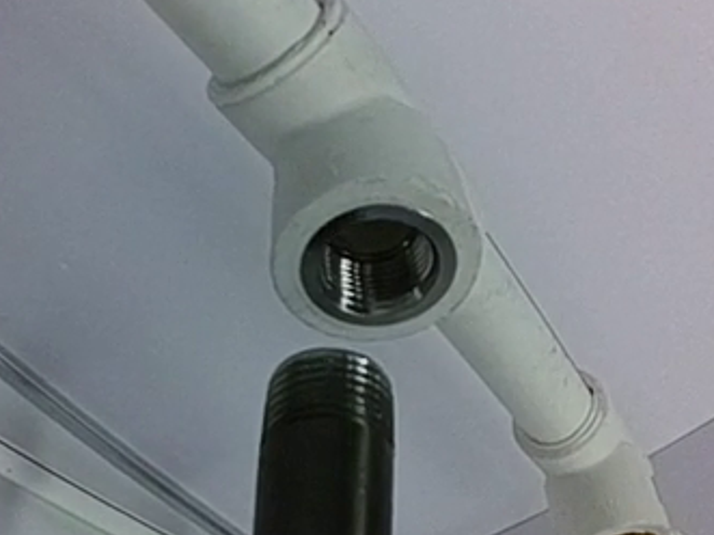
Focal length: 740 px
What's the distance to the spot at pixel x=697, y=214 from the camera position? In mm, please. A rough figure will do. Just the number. 591
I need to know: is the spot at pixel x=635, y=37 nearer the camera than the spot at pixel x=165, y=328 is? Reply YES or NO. YES
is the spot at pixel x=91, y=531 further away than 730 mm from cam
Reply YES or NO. NO
